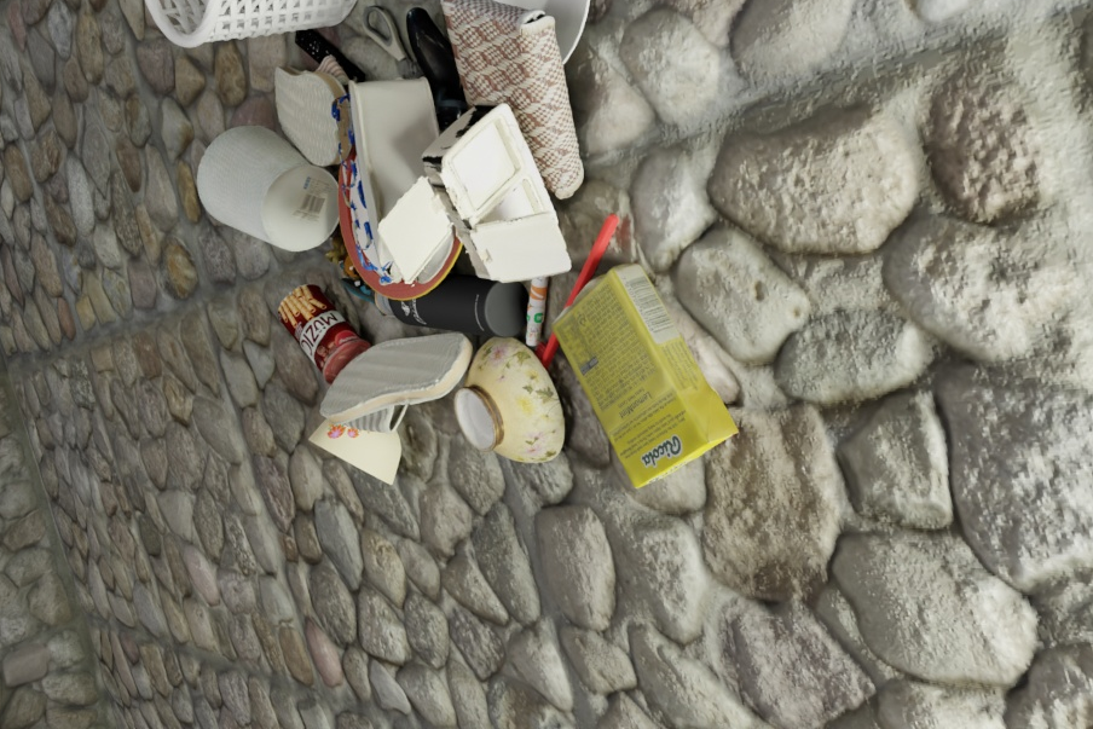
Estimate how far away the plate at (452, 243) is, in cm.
119.7
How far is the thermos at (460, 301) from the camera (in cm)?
120.2
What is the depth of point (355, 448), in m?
1.345
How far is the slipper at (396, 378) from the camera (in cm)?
126.5
